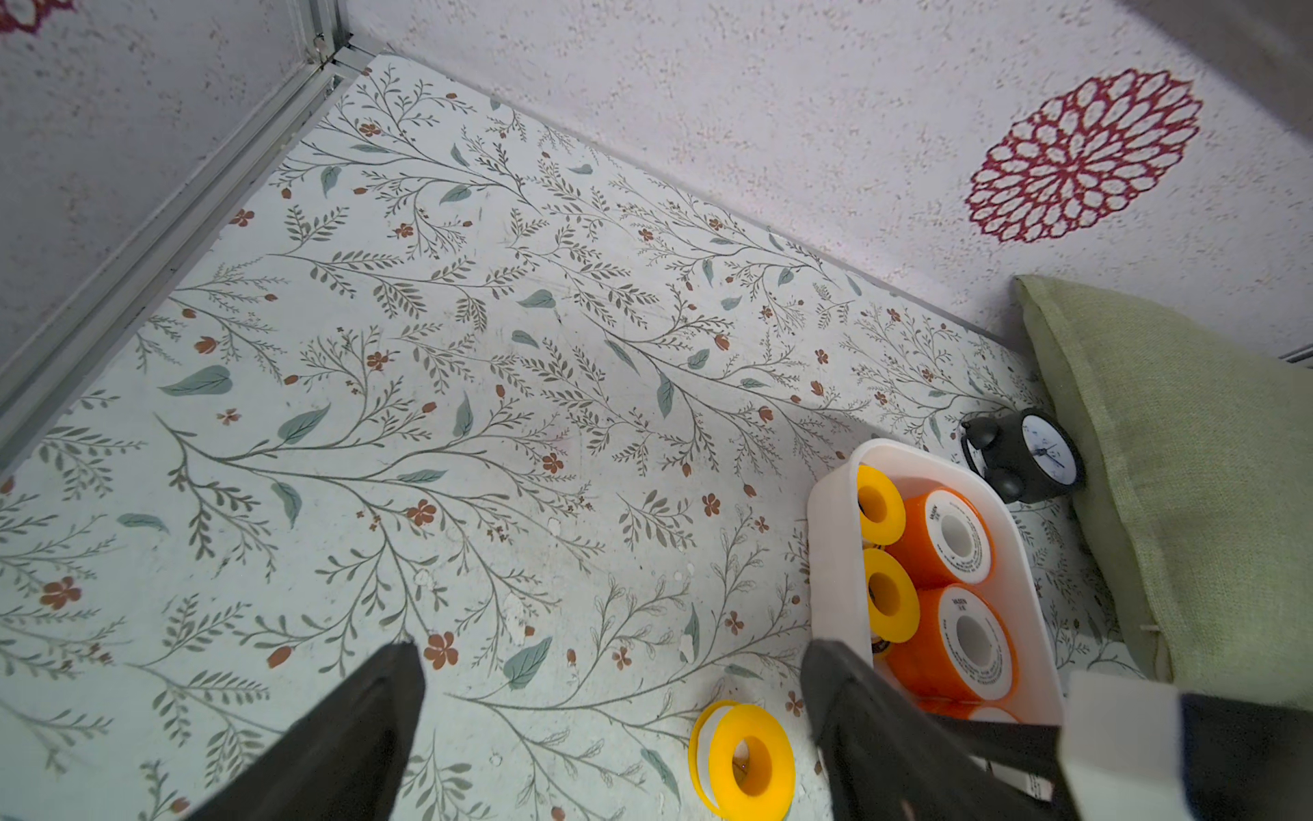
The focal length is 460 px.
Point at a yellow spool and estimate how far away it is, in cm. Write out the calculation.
Pixel: (759, 791)
Edges: (688, 760), (794, 760)
Span in the image = 794 - 688 = 106 px
Real span: about 6.2 cm
Depth = focal length * real span / span in the image = 460 * 6.2 / 106 = 26.9 cm
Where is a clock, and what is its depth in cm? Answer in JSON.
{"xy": [1019, 449], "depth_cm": 45.1}
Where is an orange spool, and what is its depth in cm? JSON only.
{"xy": [941, 551], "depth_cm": 34.1}
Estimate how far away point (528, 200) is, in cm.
41.5
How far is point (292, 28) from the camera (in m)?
0.422
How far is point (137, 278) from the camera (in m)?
0.294
